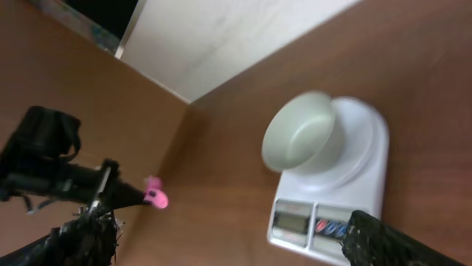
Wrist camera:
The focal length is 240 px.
Is the scale near (317,199) farther from the right or left edge of the photo?
=> Left
If the camera were level and pointing due north, would the scale near (317,199) be toward the east or west?
=> East
